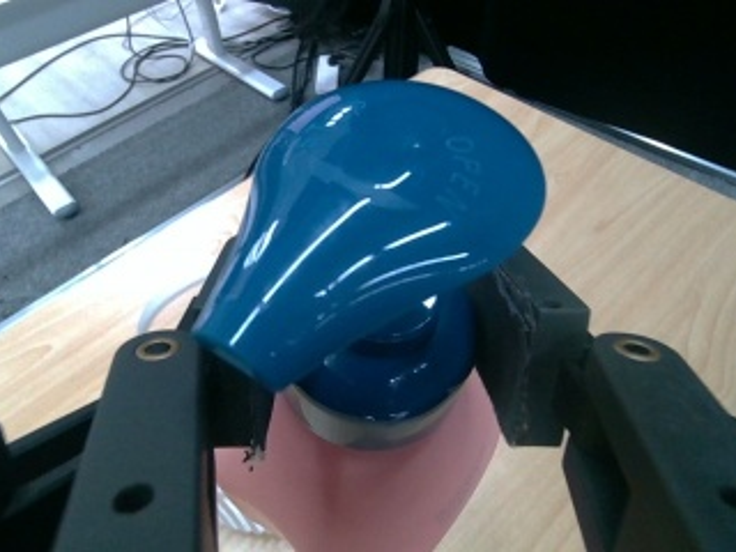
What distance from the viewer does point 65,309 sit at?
38.7cm

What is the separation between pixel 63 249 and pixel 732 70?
1.680 metres

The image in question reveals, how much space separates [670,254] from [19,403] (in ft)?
1.678

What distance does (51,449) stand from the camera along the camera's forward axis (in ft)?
0.221

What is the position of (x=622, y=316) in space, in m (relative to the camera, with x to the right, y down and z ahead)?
(0.190, 0.030, 0.384)

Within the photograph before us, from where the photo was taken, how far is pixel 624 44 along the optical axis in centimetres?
126.5

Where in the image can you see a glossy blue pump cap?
(380, 242)

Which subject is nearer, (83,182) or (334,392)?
(334,392)

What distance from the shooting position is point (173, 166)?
4.806 ft

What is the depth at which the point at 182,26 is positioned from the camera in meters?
1.987

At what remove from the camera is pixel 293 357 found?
7.4 centimetres

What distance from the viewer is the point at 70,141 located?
5.045 feet

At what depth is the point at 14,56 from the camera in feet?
4.303

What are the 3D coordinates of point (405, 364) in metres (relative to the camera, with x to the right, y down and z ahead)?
(0.007, 0.016, 0.092)

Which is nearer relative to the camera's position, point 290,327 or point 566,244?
point 290,327

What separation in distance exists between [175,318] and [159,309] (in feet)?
0.060

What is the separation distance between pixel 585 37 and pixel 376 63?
0.600 m

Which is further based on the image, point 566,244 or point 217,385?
point 566,244
